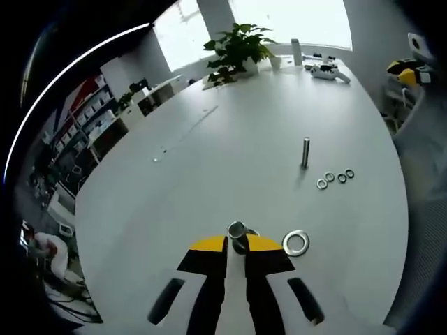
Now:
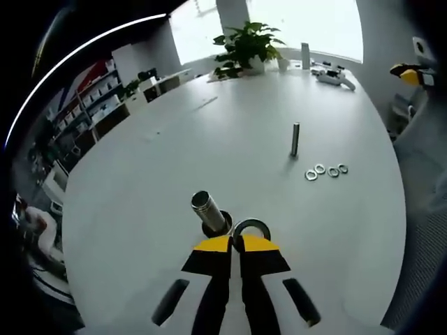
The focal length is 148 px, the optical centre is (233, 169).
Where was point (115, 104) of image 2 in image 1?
[110, 119]
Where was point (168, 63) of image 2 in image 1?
[158, 71]
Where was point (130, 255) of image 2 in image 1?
[163, 278]
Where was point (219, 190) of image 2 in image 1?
[238, 206]
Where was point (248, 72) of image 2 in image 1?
[242, 75]
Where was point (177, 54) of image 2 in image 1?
[166, 61]
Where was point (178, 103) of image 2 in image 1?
[178, 116]
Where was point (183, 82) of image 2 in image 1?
[176, 90]
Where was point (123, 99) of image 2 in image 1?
[117, 113]
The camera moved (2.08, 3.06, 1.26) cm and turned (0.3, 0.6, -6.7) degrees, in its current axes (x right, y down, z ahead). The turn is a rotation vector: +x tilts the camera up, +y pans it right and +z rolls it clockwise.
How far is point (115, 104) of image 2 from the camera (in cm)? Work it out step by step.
In image 1: (110, 119)
Lens distortion: too large to triangulate
Depth ~ 199.2 cm
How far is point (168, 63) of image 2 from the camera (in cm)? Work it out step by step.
In image 1: (158, 71)
Lens distortion: too large to triangulate
Depth ~ 338.9 cm
